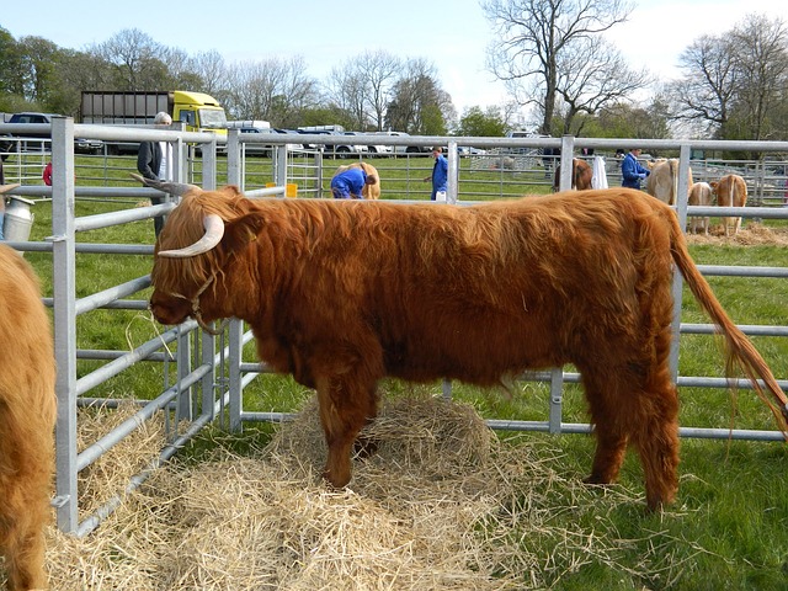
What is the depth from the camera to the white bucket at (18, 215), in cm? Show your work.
Edge pixels: (21, 196), (16, 242)
Real span across the line of sight ≈ 23.5 cm
Span in the image = sqrt((21 - 16)^2 + (242 - 196)^2) = 46 px
Focal length ≈ 840 px
Depth = focal length * real span / span in the image = 840 * 23.5 / 46 = 429.1 cm
